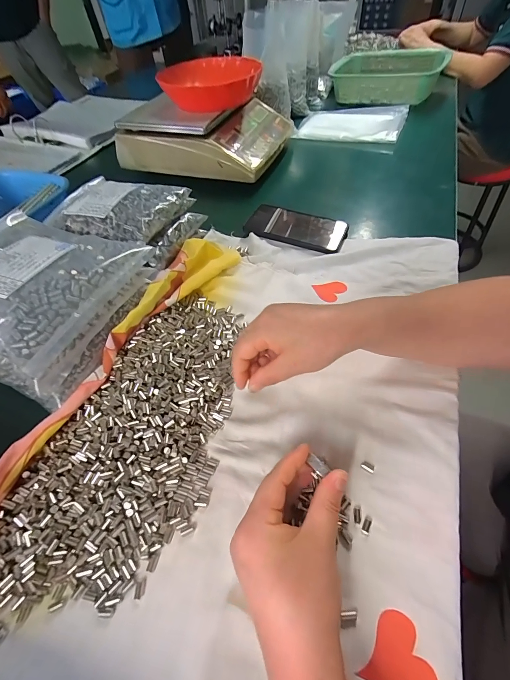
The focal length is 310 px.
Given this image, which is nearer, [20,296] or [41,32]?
[20,296]

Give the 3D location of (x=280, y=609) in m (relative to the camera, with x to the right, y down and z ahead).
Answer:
(0.015, 0.154, 0.180)

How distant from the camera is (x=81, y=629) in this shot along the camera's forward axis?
0.23 m

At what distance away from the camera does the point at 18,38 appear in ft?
5.75

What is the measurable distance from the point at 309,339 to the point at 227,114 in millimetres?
564

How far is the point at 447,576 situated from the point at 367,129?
849 millimetres

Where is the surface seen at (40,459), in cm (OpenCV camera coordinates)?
(-19.9, 11.1, 29.6)

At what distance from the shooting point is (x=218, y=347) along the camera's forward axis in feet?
1.23

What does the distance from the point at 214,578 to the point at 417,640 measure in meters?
0.15

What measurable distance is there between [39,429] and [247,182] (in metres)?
0.54

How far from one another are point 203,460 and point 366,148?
0.76m

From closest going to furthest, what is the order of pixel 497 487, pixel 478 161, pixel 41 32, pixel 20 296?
1. pixel 20 296
2. pixel 497 487
3. pixel 478 161
4. pixel 41 32

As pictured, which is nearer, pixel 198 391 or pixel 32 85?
pixel 198 391

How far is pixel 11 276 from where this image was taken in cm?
31.8

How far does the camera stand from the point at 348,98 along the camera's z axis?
0.85 meters

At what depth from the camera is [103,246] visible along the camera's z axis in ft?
1.20

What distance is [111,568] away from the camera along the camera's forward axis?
0.834 feet

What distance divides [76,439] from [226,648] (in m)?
0.21

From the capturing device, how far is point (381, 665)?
0.21 meters

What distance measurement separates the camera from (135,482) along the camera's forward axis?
0.28 m

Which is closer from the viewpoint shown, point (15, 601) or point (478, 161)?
point (15, 601)

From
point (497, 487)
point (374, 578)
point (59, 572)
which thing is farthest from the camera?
point (497, 487)

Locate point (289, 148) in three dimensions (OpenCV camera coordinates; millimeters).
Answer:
(84, -466, 737)
